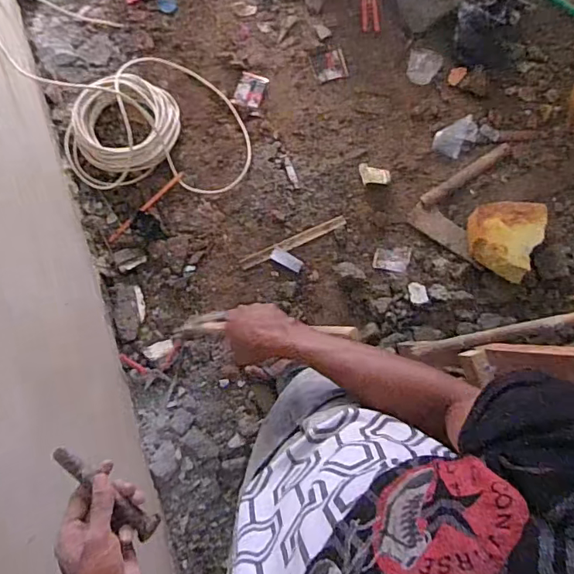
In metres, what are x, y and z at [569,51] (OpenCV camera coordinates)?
(0.923, -0.769, 1.637)

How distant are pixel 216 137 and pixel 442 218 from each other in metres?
0.747

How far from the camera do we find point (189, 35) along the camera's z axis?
1.595 metres

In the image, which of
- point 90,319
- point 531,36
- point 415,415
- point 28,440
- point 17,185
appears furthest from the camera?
point 531,36

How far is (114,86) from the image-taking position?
139.7 cm

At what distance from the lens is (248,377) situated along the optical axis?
1.475 m

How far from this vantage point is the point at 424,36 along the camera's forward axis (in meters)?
1.613

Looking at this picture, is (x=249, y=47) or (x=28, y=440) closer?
(x=28, y=440)

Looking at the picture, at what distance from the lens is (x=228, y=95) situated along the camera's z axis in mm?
1578

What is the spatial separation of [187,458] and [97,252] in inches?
25.28

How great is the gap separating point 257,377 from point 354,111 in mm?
895

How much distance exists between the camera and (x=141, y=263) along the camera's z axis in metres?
1.482

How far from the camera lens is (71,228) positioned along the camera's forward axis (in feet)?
4.452

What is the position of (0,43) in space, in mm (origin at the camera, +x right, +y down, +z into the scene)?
(-703, -596, 1229)

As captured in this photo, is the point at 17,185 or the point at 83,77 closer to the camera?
the point at 17,185

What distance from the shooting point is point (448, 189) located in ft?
5.141

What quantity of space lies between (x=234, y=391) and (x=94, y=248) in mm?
583

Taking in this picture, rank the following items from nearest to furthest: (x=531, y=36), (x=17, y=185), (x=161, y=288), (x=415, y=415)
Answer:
(x=415, y=415) → (x=17, y=185) → (x=161, y=288) → (x=531, y=36)

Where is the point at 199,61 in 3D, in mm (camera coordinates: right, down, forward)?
(-279, -716, 1592)

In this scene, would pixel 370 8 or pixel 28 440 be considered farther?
pixel 370 8

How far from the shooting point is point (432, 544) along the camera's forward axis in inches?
9.42

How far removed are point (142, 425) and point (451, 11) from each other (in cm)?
154.9

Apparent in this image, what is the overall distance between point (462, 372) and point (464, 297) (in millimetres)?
457
